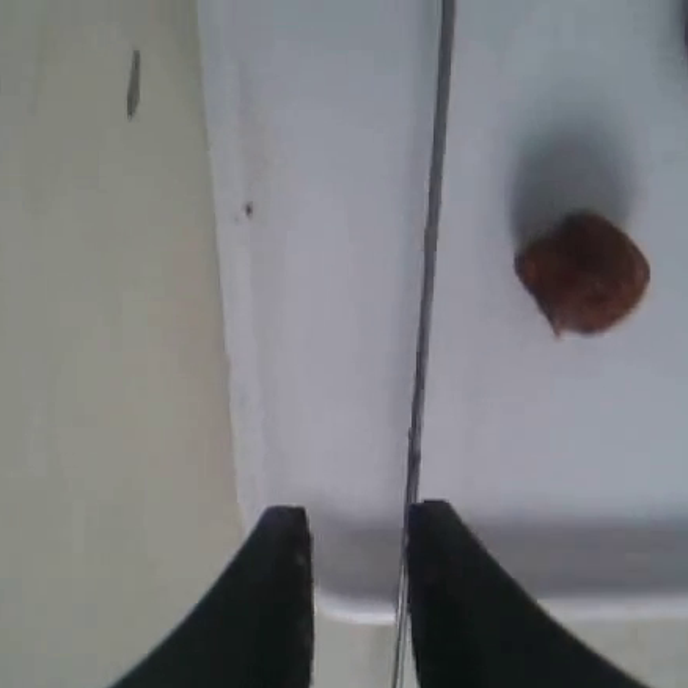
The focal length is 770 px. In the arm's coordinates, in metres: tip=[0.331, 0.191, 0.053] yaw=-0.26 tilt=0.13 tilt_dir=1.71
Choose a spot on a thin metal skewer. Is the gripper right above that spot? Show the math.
Thin metal skewer: pixel (448, 55)
Where the gripper would land: (362, 425)
Offset right in the image ~ 0.015 m
Offset up in the image ~ 0.083 m
Image right, in the arm's axes = (cos(yaw), sin(yaw)) = (cos(-0.26), sin(-0.26)) = (0.966, -0.257)
Image up, in the arm's axes = (-sin(yaw), cos(yaw)) = (0.257, 0.966)
Move = offset right * image right + offset up * image up = 0.015 * (0.966, -0.257) + 0.083 * (0.257, 0.966) = (0.036, 0.076) m
Target = tip + move = (0.331, 0.191) + (0.036, 0.076) = (0.367, 0.267) m
Length of the move = sqrt(0.036**2 + 0.076**2) = 0.084 m
Lined up (within 0.02 m)? 0.084 >= 0.02, so no
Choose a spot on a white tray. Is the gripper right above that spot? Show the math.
White tray: pixel (651, 467)
Where the gripper would land: (362, 425)
Offset right in the image ~ 0.067 m
Offset up in the image ~ -0.008 m
Image right, in the arm's axes = (cos(yaw), sin(yaw)) = (cos(-0.26), sin(-0.26)) = (0.966, -0.257)
Image up, in the arm's axes = (-sin(yaw), cos(yaw)) = (0.257, 0.966)
Move = offset right * image right + offset up * image up = 0.067 * (0.966, -0.257) + (-0.008) * (0.257, 0.966) = (0.063, -0.025) m
Target = tip + move = (0.331, 0.191) + (0.063, -0.025) = (0.394, 0.166) m
Length of the move = sqrt(0.063**2 + (-0.025)**2) = 0.068 m
Lined up (within 0.02 m)? 0.068 >= 0.02, so no
